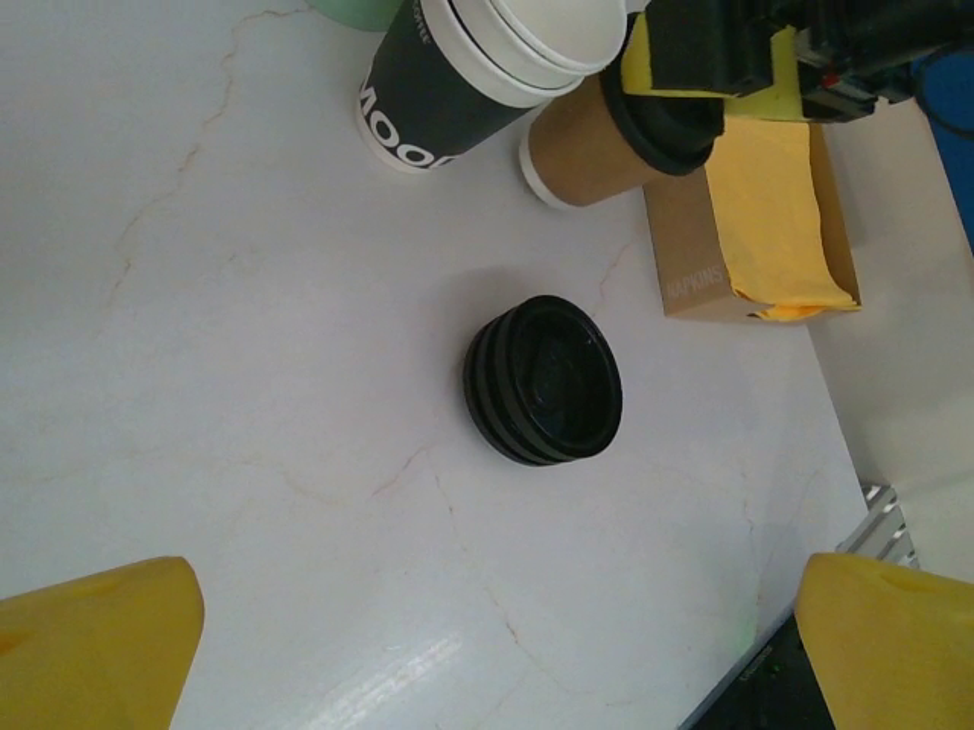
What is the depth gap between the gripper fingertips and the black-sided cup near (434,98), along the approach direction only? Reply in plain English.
Only counting the approach direction, the black-sided cup near (434,98) is forward of the fingertip plane by 231mm.
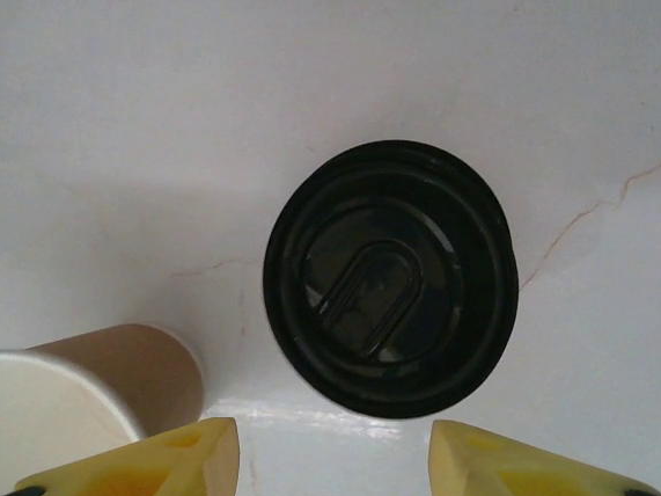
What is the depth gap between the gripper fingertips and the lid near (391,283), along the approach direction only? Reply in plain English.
Only counting the approach direction, the lid near (391,283) is forward of the fingertip plane by 97mm.
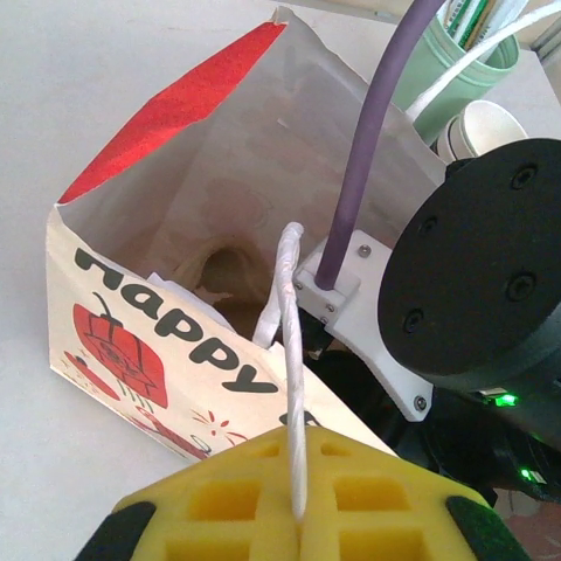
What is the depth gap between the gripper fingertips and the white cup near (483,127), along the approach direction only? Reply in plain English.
Only counting the approach direction, the white cup near (483,127) is forward of the fingertip plane by 383mm.
